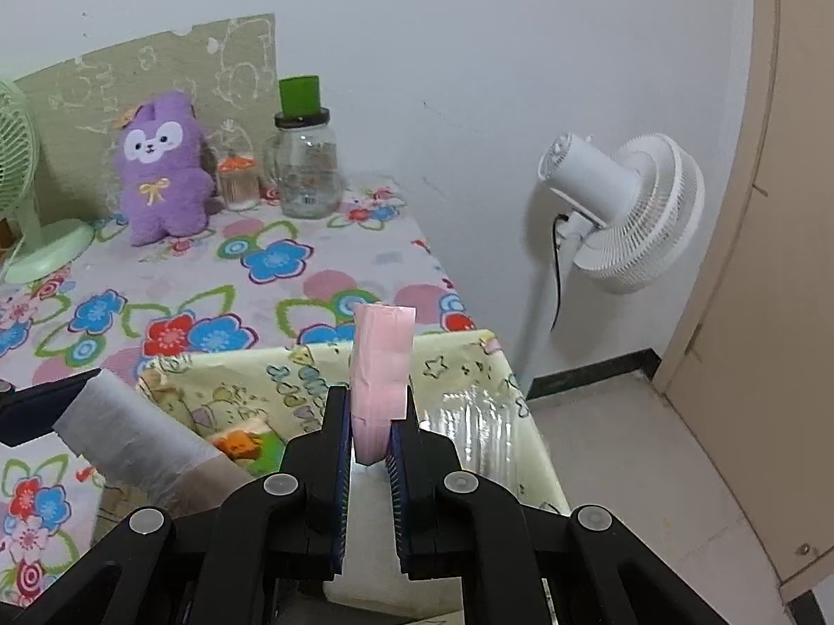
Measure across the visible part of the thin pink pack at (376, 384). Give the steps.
True size ~ 1.4 cm
Edges: (349, 382), (407, 387)
Size in pixels = sqrt((407 - 349)**2 + (387 - 382)**2) = 58 px
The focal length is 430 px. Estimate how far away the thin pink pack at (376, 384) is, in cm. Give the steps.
Distance = focal length * true size / size in pixels = 430 * 1.4 / 58 = 10.4 cm
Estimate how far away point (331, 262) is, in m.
0.480
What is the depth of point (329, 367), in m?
0.229
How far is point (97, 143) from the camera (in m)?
0.579
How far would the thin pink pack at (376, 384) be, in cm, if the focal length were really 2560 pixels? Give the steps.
Distance = focal length * true size / size in pixels = 2560 * 1.4 / 58 = 61.8 cm
